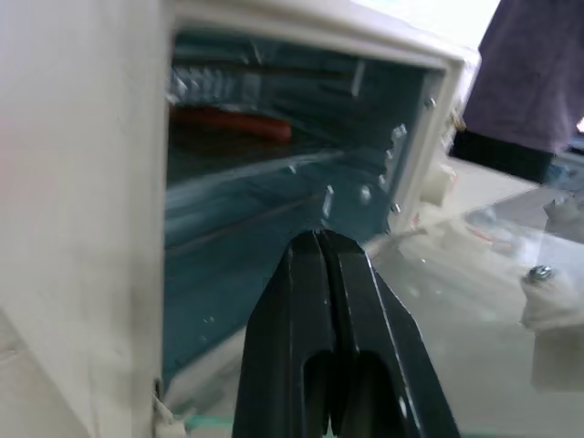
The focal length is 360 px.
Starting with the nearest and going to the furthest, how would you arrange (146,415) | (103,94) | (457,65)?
(103,94)
(146,415)
(457,65)

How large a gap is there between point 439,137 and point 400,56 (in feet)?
0.465

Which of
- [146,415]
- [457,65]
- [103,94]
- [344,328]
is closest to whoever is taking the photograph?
[344,328]

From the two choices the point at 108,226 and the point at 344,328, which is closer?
the point at 344,328

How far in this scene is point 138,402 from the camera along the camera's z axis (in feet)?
0.457

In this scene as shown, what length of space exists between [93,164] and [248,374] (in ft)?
0.262

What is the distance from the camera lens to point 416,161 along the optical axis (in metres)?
0.334

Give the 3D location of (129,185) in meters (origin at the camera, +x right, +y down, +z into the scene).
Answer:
(-0.047, -0.010, 0.103)

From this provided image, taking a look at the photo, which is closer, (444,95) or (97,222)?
(97,222)

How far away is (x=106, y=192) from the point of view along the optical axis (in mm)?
106

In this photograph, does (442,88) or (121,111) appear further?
(442,88)

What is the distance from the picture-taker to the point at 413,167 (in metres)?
0.337

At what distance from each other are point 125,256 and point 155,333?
0.111ft

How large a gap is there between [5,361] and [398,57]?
0.935ft

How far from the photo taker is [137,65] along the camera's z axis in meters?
0.093

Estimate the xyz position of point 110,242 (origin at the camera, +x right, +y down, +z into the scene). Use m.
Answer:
(-0.057, 0.007, 0.112)

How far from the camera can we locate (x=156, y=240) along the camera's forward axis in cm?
11.4

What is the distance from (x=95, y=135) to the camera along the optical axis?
0.331ft

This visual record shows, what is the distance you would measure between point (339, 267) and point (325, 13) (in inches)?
4.09

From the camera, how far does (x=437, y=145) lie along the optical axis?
0.329 m

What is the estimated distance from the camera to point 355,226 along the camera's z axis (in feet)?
1.234

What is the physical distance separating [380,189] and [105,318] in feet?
0.942

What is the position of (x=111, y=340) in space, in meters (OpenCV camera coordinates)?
(-0.066, 0.044, 0.130)
